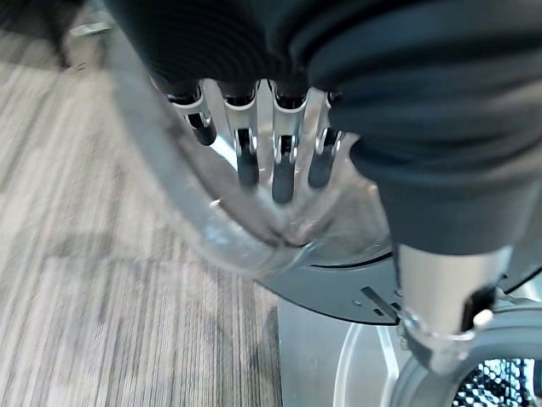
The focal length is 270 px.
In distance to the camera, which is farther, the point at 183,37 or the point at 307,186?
the point at 307,186

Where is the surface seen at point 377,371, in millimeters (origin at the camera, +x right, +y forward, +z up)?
(113, 271, -178)

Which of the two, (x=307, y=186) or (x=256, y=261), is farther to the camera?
(x=256, y=261)

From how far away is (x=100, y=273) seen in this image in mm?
536

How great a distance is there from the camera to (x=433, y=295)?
74 mm

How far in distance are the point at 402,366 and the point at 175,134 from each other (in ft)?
0.99

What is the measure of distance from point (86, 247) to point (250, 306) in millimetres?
371

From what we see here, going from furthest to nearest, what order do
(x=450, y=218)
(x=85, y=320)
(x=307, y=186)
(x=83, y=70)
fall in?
1. (x=83, y=70)
2. (x=85, y=320)
3. (x=307, y=186)
4. (x=450, y=218)

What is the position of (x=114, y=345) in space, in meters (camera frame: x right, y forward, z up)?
(-0.286, 0.479, -0.260)

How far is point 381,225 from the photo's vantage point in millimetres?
191

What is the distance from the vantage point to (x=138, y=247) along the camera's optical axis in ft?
1.95

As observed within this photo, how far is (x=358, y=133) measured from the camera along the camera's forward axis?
6.4cm

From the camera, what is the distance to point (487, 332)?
186mm

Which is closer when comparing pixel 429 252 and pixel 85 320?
pixel 429 252

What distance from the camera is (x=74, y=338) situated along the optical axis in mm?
463

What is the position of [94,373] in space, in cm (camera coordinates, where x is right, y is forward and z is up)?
(-30.4, 44.6, -29.3)

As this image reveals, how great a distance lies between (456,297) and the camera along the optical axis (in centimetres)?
7.2

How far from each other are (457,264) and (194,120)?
0.420 ft

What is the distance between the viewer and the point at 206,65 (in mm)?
76

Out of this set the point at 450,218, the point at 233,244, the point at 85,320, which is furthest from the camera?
the point at 85,320

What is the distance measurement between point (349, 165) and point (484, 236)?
12.4cm

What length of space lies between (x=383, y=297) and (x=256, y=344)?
436 mm

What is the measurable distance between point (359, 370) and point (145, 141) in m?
0.33
